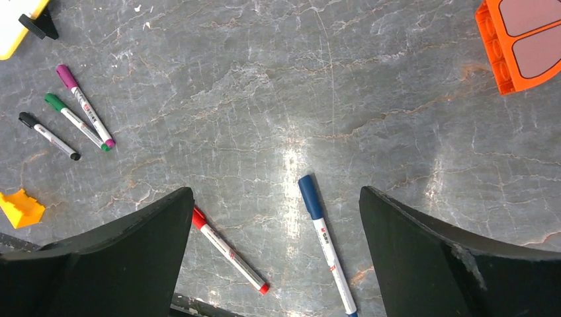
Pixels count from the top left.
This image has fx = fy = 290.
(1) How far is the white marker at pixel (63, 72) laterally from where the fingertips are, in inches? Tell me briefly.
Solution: 11.6 inches to the left, more or less.
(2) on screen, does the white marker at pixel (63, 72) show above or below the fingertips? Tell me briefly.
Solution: In the 2D image, the white marker at pixel (63, 72) is above the fingertips.
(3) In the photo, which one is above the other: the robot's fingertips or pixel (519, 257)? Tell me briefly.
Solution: In the photo, the robot's fingertips are above pixel (519, 257).
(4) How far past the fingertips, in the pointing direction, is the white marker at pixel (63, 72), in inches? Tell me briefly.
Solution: Still 10.1 inches.
